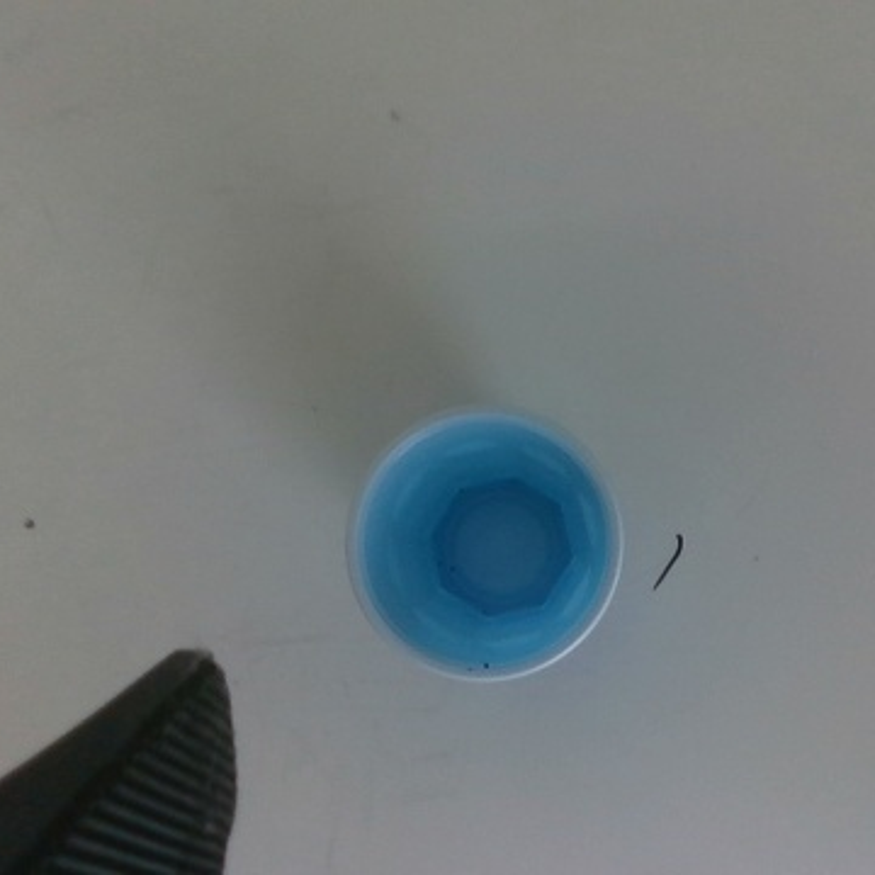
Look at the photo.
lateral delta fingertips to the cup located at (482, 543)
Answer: left: 1.6 centimeters
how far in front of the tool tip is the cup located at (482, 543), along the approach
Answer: 23.4 centimeters
